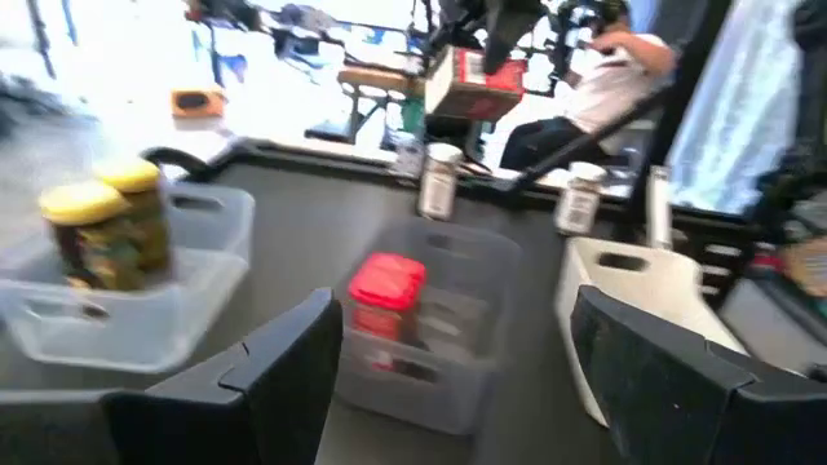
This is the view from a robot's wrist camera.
the white-capped jar at (578, 204) real width (cm) = 5.2
the white-capped jar at (578, 204) actual length (cm) = 10.9
nearer the camera, the white-capped jar at (578, 204) or the yellow-capped jar at (84, 208) = yellow-capped jar
